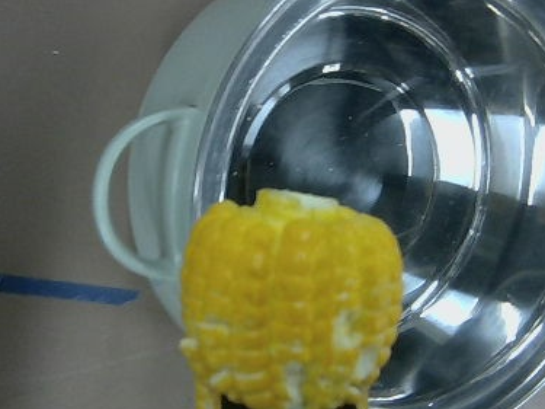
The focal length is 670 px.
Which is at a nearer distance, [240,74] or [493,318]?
[240,74]

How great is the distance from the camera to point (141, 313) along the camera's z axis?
406 millimetres

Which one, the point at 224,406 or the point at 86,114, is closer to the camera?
the point at 224,406

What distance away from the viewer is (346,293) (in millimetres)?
133

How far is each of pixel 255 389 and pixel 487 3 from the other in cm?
27.5

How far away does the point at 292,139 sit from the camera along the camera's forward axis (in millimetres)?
396

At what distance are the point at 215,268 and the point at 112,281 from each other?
0.908ft

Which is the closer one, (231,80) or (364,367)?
(364,367)

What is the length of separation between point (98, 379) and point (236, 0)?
0.769ft

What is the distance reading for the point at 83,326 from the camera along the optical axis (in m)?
0.392

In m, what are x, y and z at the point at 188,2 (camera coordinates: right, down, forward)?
(-0.049, -0.118, 0.389)

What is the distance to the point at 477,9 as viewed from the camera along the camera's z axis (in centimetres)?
35.2

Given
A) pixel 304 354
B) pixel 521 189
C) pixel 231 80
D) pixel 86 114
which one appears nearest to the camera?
pixel 304 354

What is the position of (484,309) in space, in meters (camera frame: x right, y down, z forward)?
(0.121, 0.060, 0.396)

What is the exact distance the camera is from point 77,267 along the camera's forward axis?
1.266ft

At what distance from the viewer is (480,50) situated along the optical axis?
1.250 feet

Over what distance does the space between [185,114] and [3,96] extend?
0.139m

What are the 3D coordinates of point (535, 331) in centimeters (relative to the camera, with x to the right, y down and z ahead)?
(13.9, 6.7, 36.7)

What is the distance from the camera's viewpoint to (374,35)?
1.276ft

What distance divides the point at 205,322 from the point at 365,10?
28.2cm

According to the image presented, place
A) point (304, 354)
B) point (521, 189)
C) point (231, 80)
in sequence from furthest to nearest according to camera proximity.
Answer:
point (521, 189)
point (231, 80)
point (304, 354)

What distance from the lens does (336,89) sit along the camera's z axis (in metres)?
0.399

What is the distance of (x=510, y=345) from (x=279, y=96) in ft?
0.602
